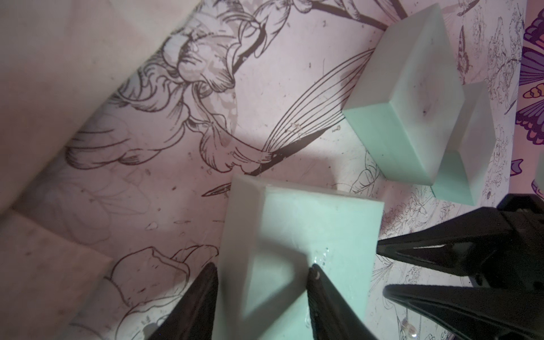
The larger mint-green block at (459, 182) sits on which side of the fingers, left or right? Right, judging by the image.
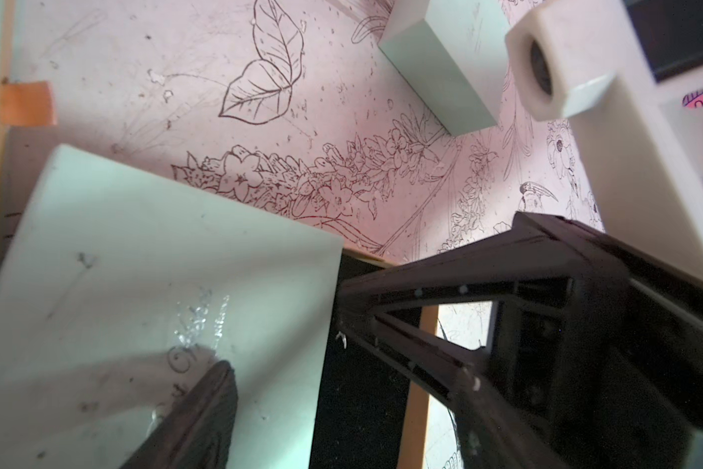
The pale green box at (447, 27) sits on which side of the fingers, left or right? Right, judging by the image.
